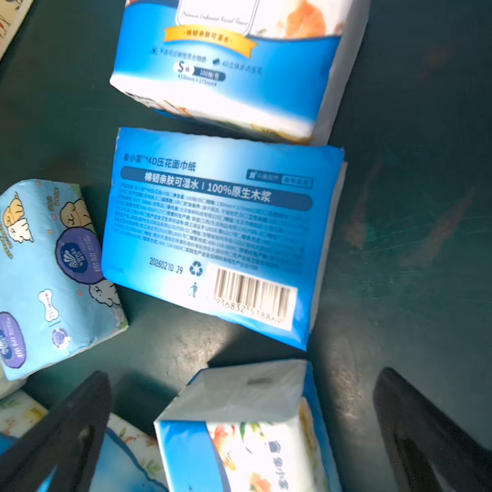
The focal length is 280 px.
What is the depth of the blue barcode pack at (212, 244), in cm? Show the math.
True size ≈ 8.9 cm
Opposite edges: (199, 311), (234, 139)
Size in the image = √((234 - 199)² + (311 - 139)²) = 176 px
Distance = focal length · true size / size in the image = 280 · 8.9 / 176 = 14.2 cm
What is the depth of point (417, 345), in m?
0.175
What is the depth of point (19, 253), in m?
0.220
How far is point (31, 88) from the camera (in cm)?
29.1
